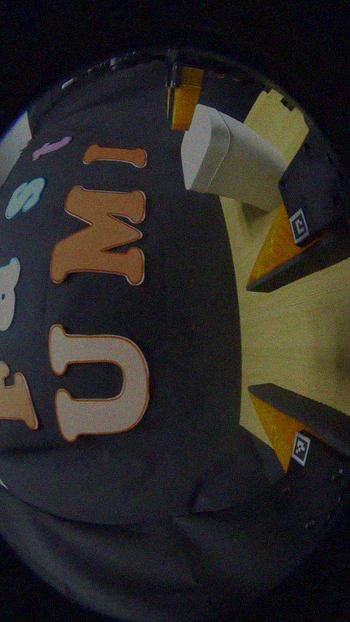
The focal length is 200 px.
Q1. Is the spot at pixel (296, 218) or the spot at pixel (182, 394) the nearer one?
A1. The spot at pixel (296, 218) is nearer the lens.

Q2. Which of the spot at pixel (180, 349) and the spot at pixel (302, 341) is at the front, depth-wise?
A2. Pretty sure it's the spot at pixel (302, 341).

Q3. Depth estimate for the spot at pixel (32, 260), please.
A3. Close to 38.7 cm.

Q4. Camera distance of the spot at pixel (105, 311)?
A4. 44.4 cm.

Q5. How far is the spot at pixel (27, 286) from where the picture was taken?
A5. Somewhere near 37.2 cm.

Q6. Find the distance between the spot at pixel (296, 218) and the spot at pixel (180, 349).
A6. ~45.2 cm

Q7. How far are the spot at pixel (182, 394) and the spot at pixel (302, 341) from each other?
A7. I get 37.0 cm.

